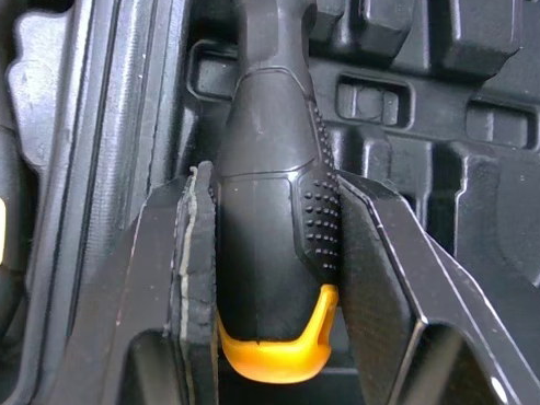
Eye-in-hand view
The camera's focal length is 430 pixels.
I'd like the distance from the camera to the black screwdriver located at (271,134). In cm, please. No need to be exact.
9 cm.

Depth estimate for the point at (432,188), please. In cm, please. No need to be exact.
14 cm.

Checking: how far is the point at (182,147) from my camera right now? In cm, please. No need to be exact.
10 cm.

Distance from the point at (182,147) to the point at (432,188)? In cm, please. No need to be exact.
8 cm.

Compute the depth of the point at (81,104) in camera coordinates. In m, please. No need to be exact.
0.09 m.

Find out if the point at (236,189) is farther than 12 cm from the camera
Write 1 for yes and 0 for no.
0

